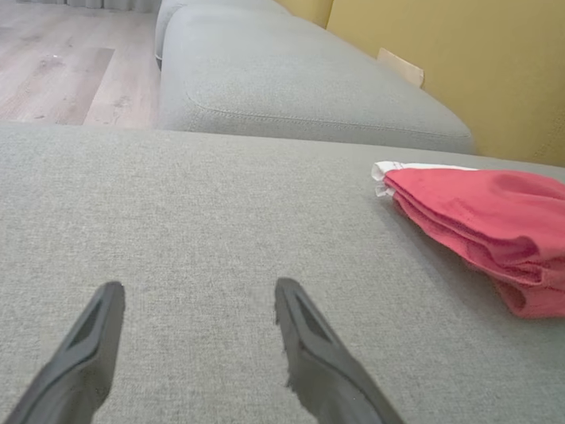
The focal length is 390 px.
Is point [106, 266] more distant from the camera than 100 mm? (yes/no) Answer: yes
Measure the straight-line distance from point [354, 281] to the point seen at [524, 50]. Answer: 724 mm
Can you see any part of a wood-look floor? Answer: Yes, at the upper left.
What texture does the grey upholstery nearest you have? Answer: It has a fine, woven texture with a slightly speckled look.
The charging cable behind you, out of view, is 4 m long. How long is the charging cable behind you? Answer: The charging cable is 4 m long.
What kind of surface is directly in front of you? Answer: It is a flat, grey, fabric-covered surface that looks like a sofa seat.
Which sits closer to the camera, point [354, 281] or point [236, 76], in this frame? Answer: point [354, 281]
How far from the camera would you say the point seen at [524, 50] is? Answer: 793 mm
